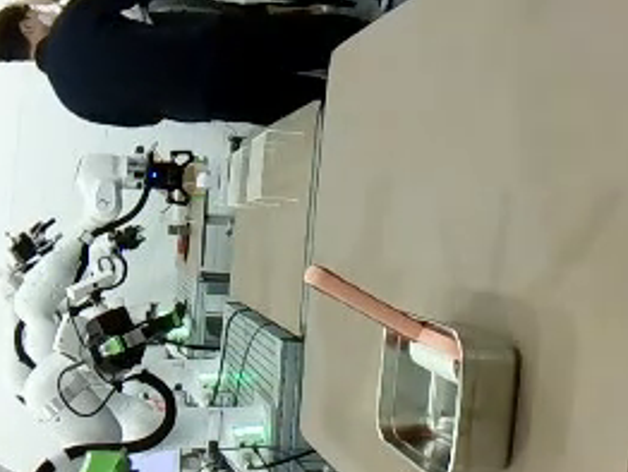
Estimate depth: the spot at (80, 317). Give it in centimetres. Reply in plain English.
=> Close to 128.5 cm.
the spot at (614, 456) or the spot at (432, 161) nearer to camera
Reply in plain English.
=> The spot at (614, 456) is the nearer one.
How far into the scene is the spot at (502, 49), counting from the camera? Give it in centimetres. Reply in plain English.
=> Its depth is about 75.5 cm.
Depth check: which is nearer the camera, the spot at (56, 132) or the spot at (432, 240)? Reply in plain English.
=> the spot at (432, 240)
